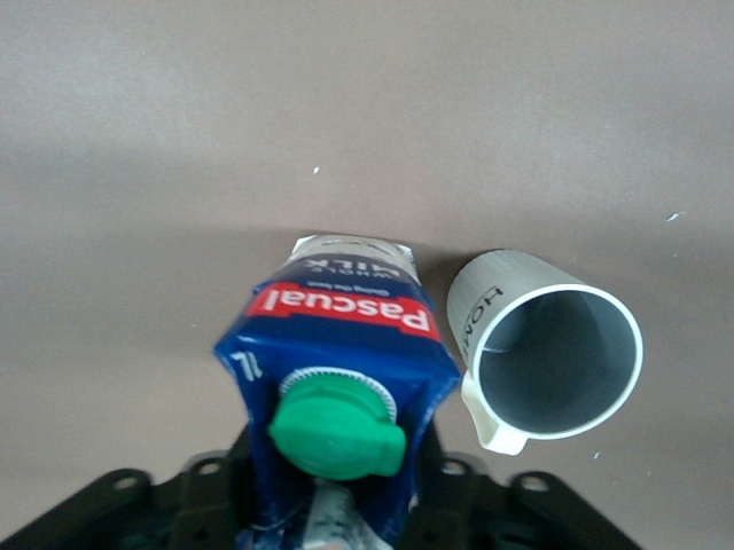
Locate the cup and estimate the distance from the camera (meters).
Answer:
[539,345], 0.289 meters

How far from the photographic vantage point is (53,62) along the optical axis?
265 mm

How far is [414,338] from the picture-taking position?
0.128m

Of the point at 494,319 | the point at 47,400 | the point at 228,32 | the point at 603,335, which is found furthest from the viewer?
the point at 47,400

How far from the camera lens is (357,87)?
26.8cm

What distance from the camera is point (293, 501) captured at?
125mm

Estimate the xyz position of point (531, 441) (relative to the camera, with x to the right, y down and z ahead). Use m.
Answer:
(0.121, 0.122, 0.332)

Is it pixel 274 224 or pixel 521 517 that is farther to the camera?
pixel 274 224

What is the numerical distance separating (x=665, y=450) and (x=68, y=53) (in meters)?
0.490

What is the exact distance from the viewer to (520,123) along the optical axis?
0.273 m

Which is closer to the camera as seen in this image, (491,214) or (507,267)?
(507,267)

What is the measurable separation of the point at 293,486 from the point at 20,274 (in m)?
0.283

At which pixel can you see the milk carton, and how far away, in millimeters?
[341, 345], 118 millimeters

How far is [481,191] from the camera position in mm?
284

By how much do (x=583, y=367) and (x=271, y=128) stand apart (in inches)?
9.11

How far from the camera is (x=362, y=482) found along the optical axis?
5.08 inches

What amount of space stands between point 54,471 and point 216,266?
215 mm

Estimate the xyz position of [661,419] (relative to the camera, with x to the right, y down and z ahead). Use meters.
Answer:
(0.216, 0.104, 0.328)

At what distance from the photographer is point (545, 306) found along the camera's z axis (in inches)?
11.39
